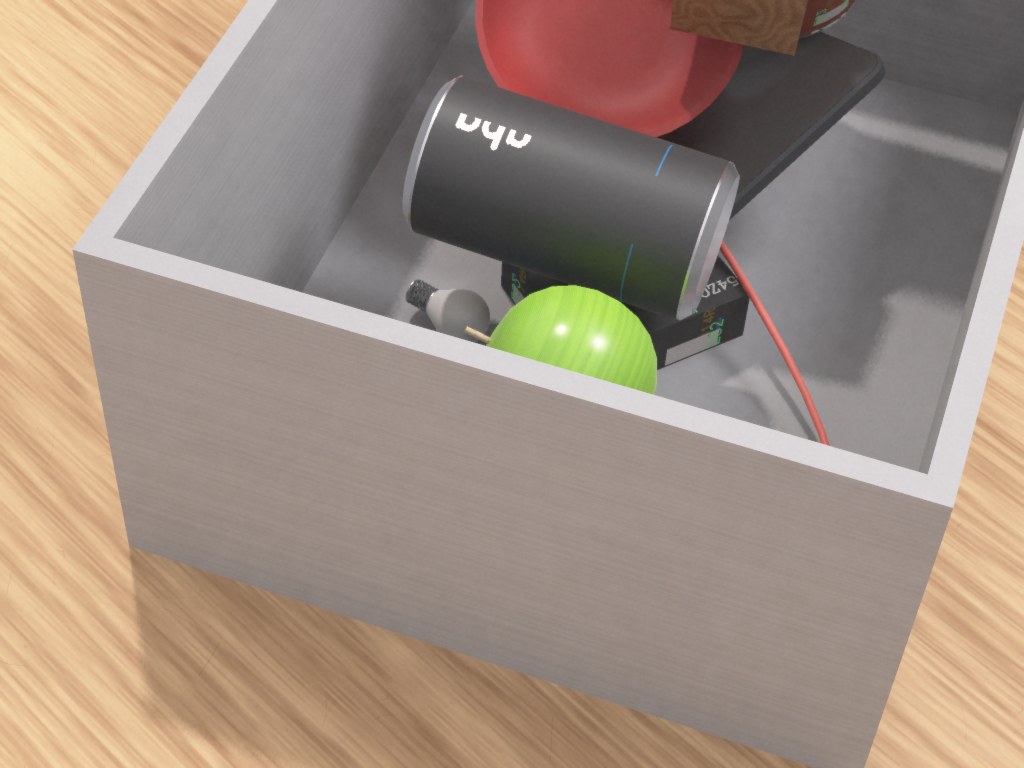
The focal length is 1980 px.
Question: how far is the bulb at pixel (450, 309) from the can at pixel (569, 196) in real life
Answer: Somewhere around 108 millimetres.

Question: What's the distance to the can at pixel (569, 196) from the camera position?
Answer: Roughly 760 millimetres from the viewpoint.

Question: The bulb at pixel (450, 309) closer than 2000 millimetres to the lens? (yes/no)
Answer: Yes.

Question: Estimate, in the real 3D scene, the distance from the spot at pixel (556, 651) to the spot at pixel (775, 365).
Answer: They're about 191 millimetres apart.

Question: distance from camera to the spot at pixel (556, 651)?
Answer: About 741 millimetres from the camera.

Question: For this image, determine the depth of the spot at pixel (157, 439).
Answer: Looks like 730 millimetres.

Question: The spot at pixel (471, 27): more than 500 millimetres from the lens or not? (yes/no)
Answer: Yes.

